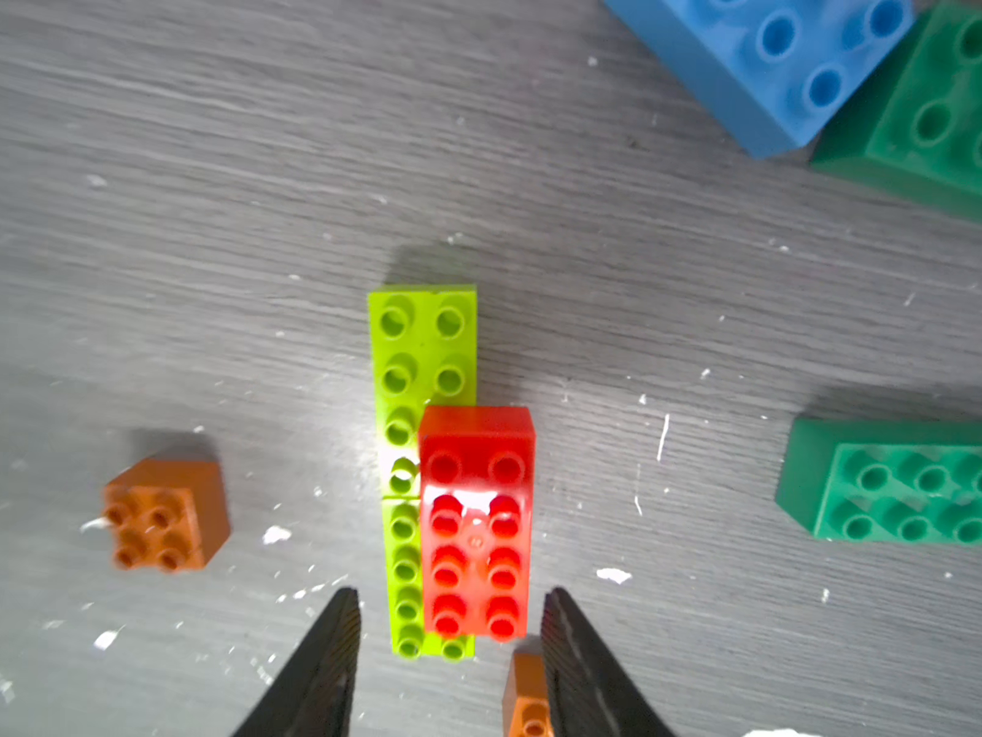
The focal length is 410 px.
> How much lateral travel brings the tool tip in line with the lime strip at (x=422, y=356) (centimetres)? Reply in plain English.
Roughly 1.2 centimeters left for the lime strip at (x=422, y=356).
> how far do I still have to push forward to be even with the red brick at (x=475, y=543)
I need it in centimetres. Reply in plain English.
Roughly 2.3 centimeters ahead of the tips.
> Identify whether the end effector should move up or down in the wrist image to point at the lime strip at (x=422, y=356). Reply in plain English.
Up.
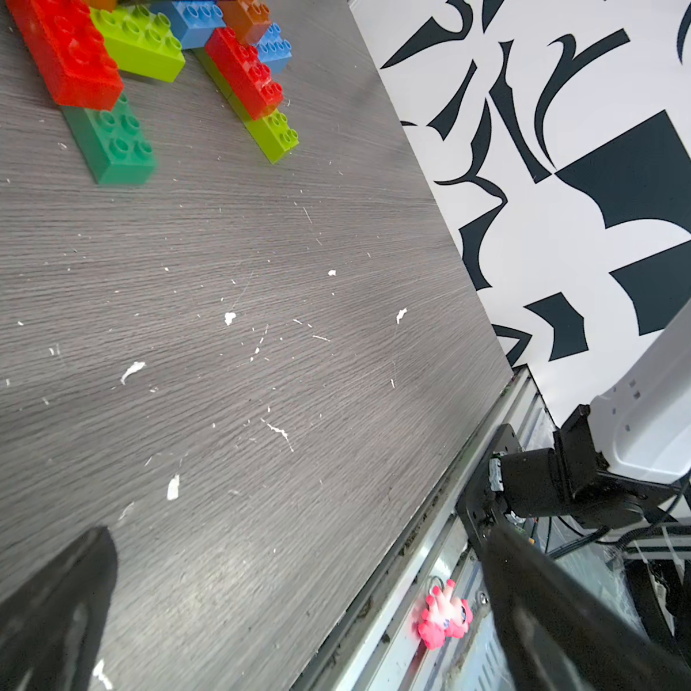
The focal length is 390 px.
> How much lateral travel brings the tool tip in line with the pink toy at (x=441, y=615) (centimetres)? Reply in plain English.
Roughly 11.1 centimeters right for the pink toy at (x=441, y=615).
> how far do I still have to push forward to be even with the pink toy at (x=441, y=615)
I need it in centimetres. Reply in plain English.
Roughly 10.4 centimeters ahead of the tips.
> Identify whether the end effector should move up or down in the wrist image to point at the pink toy at (x=441, y=615). Reply in plain English.
Down.
